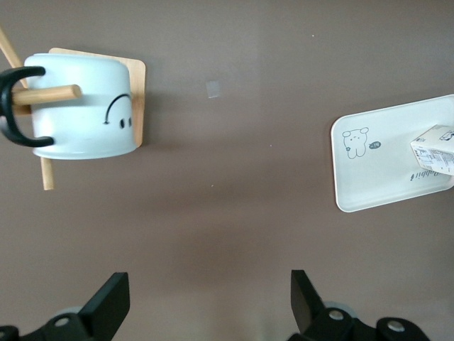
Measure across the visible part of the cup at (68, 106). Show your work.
Actual span ~ 8.8 cm
Edge pixels: (68, 55), (68, 159)
Apparent span = 159 - 55 = 104 px
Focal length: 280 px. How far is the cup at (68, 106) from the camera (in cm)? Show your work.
Distance from the camera = focal length * actual span / apparent span = 280 * 8.8 / 104 = 23.7 cm
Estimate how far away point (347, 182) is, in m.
0.61
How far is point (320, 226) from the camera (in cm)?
63.2
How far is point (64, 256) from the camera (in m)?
0.57
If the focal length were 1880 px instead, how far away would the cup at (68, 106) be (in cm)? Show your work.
Distance from the camera = focal length * actual span / apparent span = 1880 * 8.8 / 104 = 159.1 cm
